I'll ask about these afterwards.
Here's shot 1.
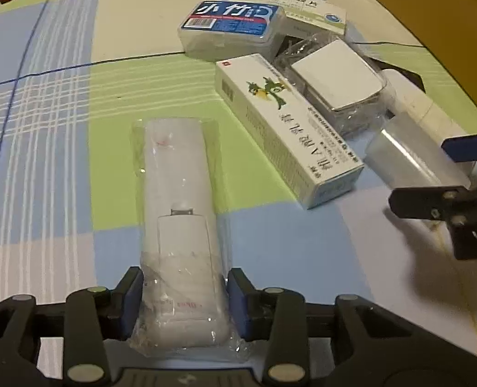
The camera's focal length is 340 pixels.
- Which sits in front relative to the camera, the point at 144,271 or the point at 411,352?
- The point at 411,352
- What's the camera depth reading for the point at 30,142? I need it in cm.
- 21.2 cm
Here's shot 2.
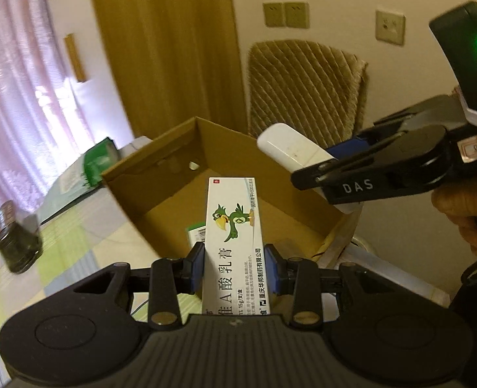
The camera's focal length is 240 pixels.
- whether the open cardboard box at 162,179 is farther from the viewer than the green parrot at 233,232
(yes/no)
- Yes
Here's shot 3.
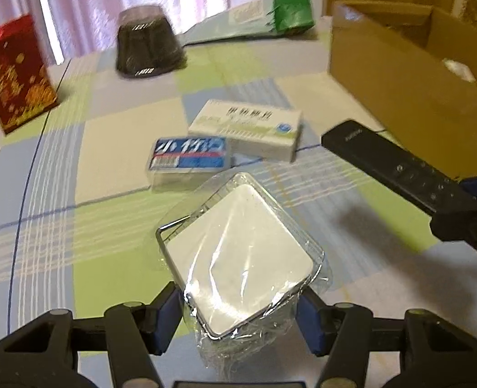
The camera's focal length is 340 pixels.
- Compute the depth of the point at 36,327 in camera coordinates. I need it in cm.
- 7.7 cm
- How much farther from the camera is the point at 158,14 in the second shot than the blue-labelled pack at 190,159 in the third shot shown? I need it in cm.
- 20.4 cm
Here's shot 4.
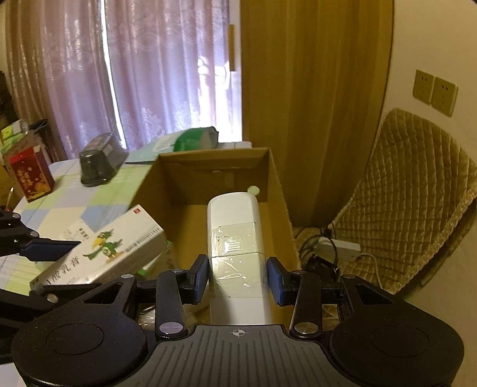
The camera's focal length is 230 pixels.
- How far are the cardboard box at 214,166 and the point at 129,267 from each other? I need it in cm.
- 29.6 cm
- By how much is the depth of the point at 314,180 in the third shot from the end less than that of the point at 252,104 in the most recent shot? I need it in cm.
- 47.8 cm
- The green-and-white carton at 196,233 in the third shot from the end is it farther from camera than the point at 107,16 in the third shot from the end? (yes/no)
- No
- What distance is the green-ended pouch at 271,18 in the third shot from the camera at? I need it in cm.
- 59.8 cm
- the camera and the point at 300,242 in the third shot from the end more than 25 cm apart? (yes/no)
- Yes
